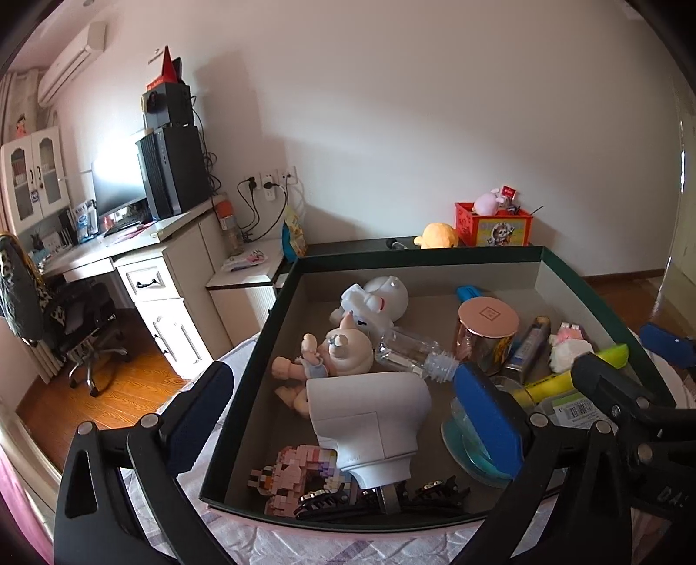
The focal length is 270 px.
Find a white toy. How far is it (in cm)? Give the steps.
Position in the image: (344, 352)
Edge pixels: (279, 397), (362, 332)
Size in pixels = √((362 - 279)² + (397 - 332)²) = 105 px
Physical size ≈ 7.2 cm
Depth = focal length × physical size / size in pixels = 270 × 7.2 / 105 = 18.5 cm
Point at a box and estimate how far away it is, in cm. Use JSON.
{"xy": [499, 230], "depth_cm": 98.9}
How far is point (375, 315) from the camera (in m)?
0.20
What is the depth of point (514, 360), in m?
0.16
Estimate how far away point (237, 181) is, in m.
1.13
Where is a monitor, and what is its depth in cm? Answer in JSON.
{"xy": [124, 175], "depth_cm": 94.9}
